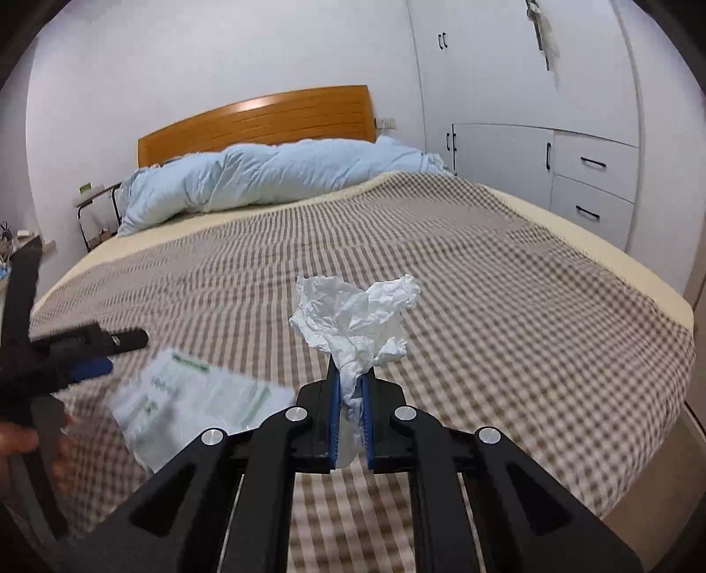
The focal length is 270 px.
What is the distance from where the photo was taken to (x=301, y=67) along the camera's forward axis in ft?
4.697

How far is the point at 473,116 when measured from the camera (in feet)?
4.074

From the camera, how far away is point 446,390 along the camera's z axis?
0.192 metres

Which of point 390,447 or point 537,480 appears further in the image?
point 390,447

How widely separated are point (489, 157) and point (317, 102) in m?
1.198

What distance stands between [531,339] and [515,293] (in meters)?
0.083

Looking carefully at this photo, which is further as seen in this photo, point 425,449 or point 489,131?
point 489,131

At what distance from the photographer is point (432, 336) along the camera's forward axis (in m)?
0.247

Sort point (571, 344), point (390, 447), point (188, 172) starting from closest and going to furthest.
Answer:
point (390, 447)
point (571, 344)
point (188, 172)

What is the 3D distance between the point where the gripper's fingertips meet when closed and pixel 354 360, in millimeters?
29

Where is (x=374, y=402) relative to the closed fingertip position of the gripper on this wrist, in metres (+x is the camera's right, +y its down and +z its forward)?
(0.007, 0.000, -0.044)

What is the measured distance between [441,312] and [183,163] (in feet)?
3.984

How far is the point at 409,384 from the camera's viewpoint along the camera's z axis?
20.4 cm

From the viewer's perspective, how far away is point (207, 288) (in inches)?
14.60

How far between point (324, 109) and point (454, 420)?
1987mm

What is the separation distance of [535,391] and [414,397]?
0.101 meters

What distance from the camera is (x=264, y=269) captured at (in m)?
0.404

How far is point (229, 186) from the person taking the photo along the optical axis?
31.50 inches

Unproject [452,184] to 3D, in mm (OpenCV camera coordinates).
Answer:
(272, -288, 652)

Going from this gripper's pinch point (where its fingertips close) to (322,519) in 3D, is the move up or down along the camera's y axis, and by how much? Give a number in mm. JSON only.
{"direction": "down", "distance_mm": 95}

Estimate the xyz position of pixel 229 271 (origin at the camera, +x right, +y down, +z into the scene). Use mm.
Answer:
(-199, -33, 413)

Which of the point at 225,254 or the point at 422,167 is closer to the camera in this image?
the point at 225,254

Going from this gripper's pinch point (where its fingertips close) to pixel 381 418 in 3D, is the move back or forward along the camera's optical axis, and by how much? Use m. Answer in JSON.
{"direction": "back", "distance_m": 0.051}

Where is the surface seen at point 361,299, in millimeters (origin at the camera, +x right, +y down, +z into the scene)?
(4, 3, 116)

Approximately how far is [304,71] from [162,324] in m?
1.998

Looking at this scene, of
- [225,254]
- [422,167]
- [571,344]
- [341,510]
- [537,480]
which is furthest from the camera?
[422,167]

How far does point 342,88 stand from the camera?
1537 millimetres
